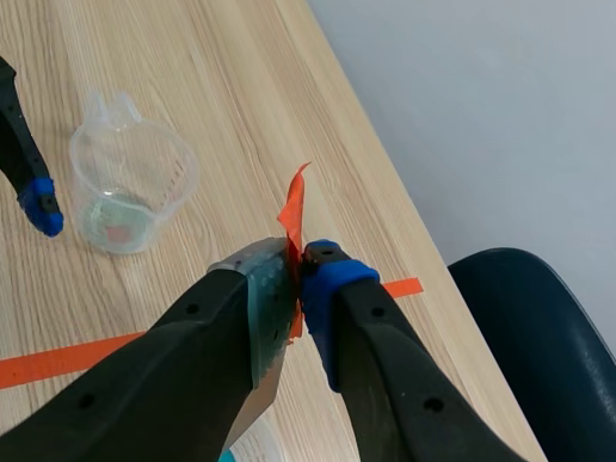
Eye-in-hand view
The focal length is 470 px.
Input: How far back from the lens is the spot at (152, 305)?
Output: around 40.0 centimetres
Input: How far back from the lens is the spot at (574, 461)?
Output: around 52.1 centimetres
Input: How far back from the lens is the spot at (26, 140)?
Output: around 25.4 centimetres
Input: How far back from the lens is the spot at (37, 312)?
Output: around 35.8 centimetres
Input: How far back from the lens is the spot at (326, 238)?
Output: around 53.4 centimetres
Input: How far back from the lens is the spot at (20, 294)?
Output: around 36.0 centimetres
